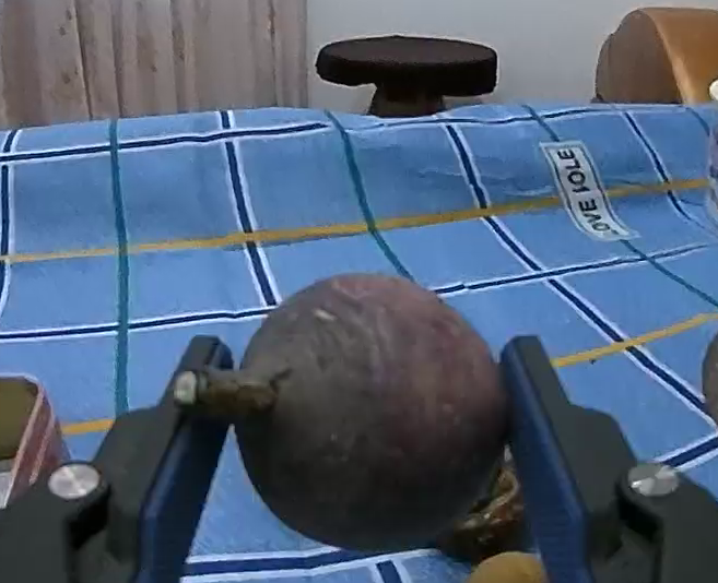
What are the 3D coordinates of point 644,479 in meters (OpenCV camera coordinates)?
(0.037, 0.026, 0.080)

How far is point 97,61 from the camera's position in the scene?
143.3 cm

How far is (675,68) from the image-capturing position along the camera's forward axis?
4.075 ft

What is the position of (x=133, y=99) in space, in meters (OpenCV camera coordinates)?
(-0.584, -0.480, 1.601)

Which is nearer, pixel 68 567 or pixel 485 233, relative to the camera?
pixel 68 567

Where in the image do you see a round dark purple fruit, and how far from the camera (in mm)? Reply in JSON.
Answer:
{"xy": [374, 409], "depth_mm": 99}

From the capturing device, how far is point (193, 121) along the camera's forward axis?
43.9cm

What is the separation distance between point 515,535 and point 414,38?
2.344 metres

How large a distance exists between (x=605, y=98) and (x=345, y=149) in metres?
1.739

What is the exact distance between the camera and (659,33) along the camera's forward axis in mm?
1319

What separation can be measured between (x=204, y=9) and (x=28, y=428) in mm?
1989

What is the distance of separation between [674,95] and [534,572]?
1317mm

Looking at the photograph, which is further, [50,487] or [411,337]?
[411,337]

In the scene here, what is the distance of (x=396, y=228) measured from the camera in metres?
0.423

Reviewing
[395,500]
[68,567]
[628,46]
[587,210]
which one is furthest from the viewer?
[628,46]

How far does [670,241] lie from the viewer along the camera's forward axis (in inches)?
16.39

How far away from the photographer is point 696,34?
1303 millimetres

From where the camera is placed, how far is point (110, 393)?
0.907 feet
